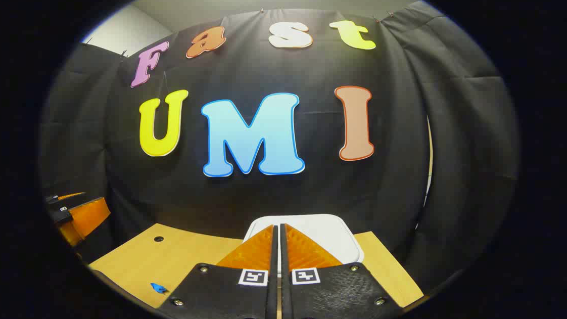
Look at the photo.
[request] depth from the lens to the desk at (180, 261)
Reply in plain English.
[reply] About 40.0 centimetres from the camera.
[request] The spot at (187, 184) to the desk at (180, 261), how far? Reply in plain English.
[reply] The distance is about 36.5 centimetres.
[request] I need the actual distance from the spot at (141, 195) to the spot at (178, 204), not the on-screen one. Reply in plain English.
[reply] roughly 23.8 centimetres
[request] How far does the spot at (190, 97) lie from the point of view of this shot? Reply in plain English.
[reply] Approximately 51.4 centimetres.
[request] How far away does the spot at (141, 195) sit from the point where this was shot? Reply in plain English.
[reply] It's about 54.5 centimetres away.
